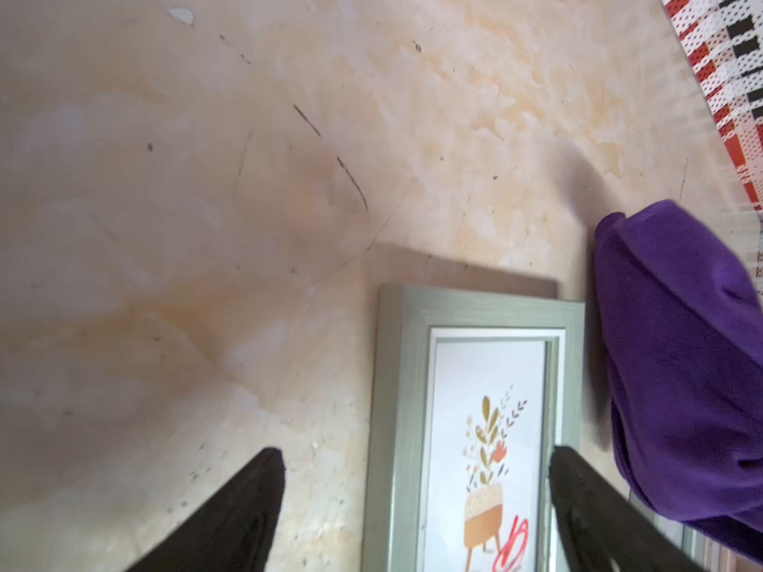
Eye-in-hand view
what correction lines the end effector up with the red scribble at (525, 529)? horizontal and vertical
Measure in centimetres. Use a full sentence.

The move is 7.0 centimeters to the right and 12.8 centimeters down.

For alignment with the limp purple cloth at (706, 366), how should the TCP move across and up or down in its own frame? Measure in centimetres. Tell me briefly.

Go 17.5 centimeters to the right and 3.9 centimeters down.

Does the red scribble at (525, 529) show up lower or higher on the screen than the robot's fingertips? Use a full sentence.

In the photo, the red scribble at (525, 529) appears lower than the robot's fingertips.

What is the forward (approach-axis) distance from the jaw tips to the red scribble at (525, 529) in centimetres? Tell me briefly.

4.9 centimeters.

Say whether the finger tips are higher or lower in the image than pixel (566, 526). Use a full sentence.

In the image, the finger tips appear higher than pixel (566, 526).

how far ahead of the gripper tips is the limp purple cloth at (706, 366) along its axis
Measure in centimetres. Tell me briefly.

The limp purple cloth at (706, 366) is 8.6 centimeters ahead.

